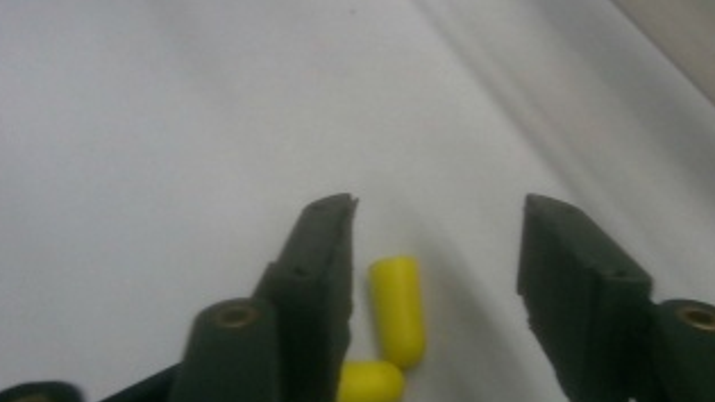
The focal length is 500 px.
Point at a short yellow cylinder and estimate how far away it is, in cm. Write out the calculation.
Position in the image: (393, 271)
Endpoints: (392, 257), (404, 366)
Apparent span = sqrt((404 - 392)**2 + (366 - 257)**2) = 110 px
Actual span ~ 2.5 cm
Distance = focal length * actual span / apparent span = 500 * 2.5 / 110 = 11.4 cm
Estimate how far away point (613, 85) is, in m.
0.15
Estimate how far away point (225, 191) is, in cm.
13.7
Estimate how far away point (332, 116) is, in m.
0.15
